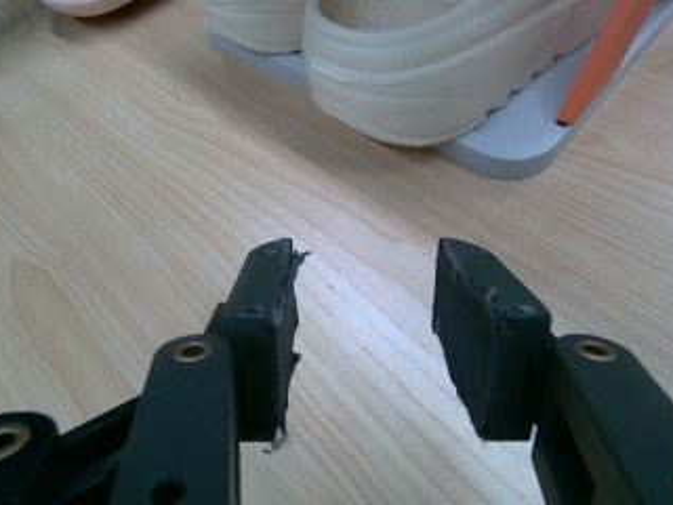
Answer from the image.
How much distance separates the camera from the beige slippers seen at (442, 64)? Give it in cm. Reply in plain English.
Somewhere near 17.0 cm.
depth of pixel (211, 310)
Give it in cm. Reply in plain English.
Somewhere near 19.4 cm.
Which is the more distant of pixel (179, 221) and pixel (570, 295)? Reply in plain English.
pixel (179, 221)
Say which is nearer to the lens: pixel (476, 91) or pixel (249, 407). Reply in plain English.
Pixel (249, 407) is nearer.
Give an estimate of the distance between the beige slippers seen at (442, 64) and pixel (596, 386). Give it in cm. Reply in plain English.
14.0 cm
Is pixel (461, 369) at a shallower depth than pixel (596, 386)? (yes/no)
No.
